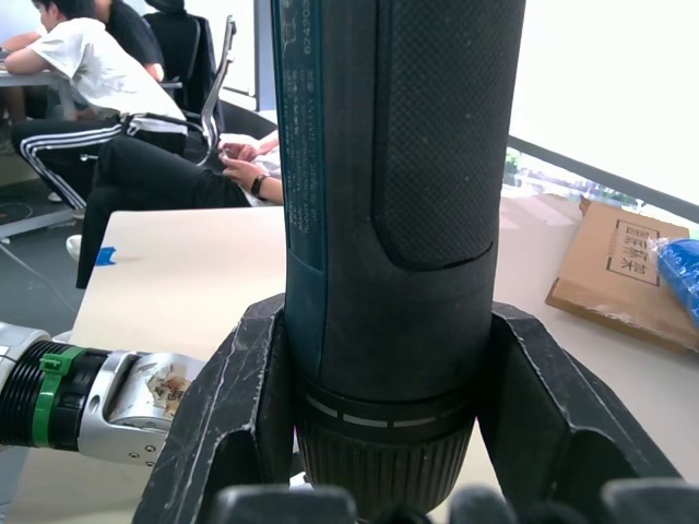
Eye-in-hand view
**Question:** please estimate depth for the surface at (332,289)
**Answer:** Approximately 2.6 inches

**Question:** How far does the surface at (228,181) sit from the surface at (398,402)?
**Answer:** Approximately 46.6 inches

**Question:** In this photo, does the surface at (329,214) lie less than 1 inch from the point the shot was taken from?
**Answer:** Nope

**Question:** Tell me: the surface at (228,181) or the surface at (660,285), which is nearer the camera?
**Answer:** The surface at (660,285)

